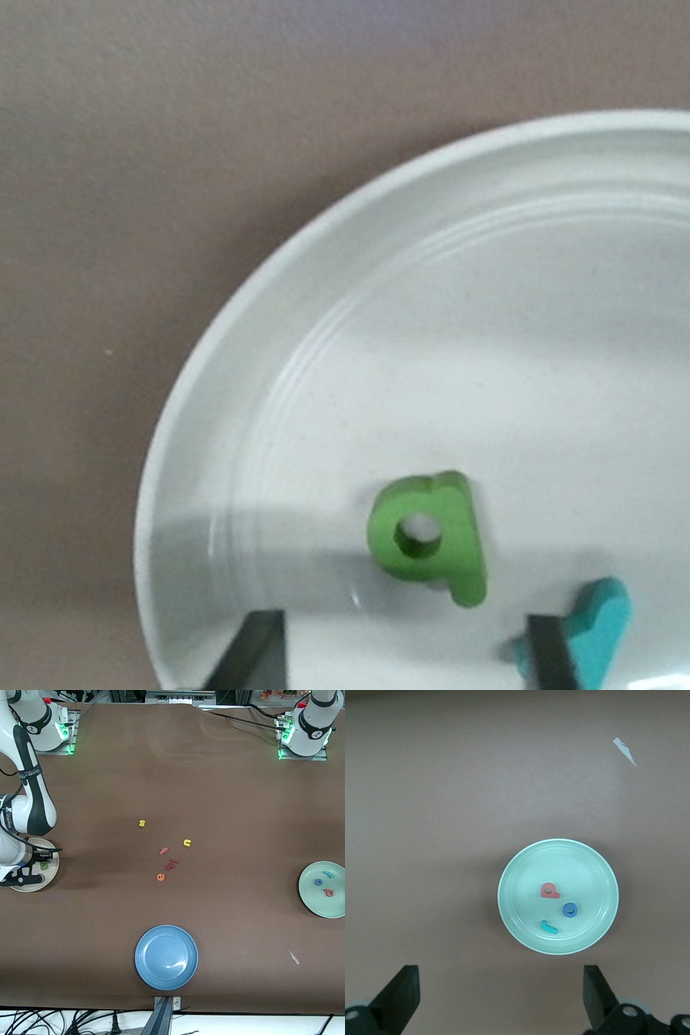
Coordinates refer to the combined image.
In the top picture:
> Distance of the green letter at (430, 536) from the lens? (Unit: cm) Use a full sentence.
From the viewpoint of this photo, the green letter at (430, 536) is 18.3 centimeters away.
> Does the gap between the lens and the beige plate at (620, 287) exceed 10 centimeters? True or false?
true
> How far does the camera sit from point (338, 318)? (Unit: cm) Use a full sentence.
The depth of point (338, 318) is 16.7 centimeters.
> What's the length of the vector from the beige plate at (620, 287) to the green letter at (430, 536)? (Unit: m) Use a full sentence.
The straight-line distance between the beige plate at (620, 287) and the green letter at (430, 536) is 0.072 meters.
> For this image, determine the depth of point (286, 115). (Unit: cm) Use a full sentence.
Along the camera's viewing axis, point (286, 115) is 16.6 centimeters out.
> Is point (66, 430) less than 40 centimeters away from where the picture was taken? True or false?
true
